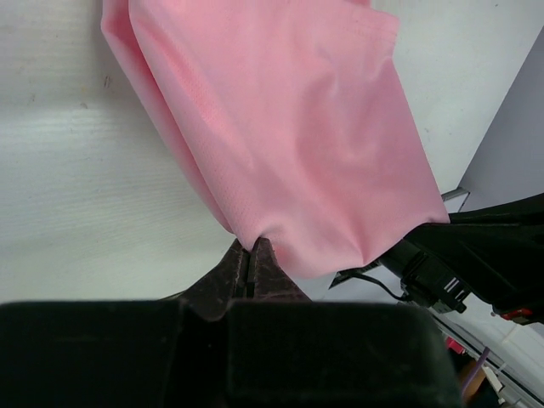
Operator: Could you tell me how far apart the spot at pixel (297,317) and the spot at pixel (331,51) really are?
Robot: Estimated: 25.6 cm.
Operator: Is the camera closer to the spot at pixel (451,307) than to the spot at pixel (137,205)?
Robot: no
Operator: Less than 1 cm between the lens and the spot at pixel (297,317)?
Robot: no
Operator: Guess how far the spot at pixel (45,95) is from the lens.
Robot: Roughly 18.0 cm from the viewpoint.
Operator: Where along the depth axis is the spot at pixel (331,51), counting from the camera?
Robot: It's roughly 25.0 cm from the lens.
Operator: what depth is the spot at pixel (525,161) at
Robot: Looks like 62.8 cm.
